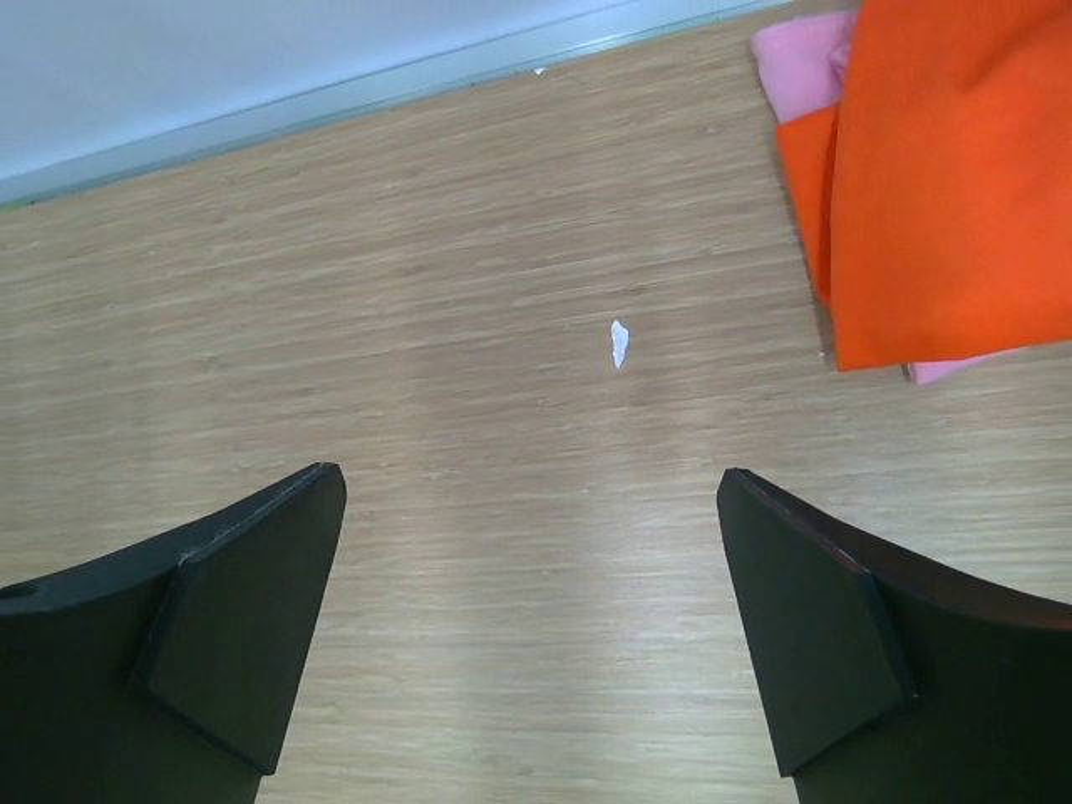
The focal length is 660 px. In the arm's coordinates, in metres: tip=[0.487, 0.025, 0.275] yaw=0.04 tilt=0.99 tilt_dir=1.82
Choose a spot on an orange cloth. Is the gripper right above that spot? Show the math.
Orange cloth: at (932, 185)
Spot straight below the gripper: (661, 466)
Gap right in the picture ~ 0.135 m
Gap up in the picture ~ 0.135 m
Picture right, in the arm's axes = (cos(yaw), sin(yaw)) = (cos(0.04), sin(0.04)) = (0.999, 0.040)
Picture up, in the arm's axes = (-sin(yaw), cos(yaw)) = (-0.040, 0.999)
Move = gap right * picture right + gap up * picture up = 0.135 * (0.999, 0.040) + 0.135 * (-0.040, 0.999) = (0.129, 0.140) m
Goal = tip + move = (0.487, 0.025) + (0.129, 0.140) = (0.616, 0.165) m
Length of the move = sqrt(0.129**2 + 0.140**2) = 0.190 m
Lined up (within 0.02 m)? 0.190 >= 0.02, so no
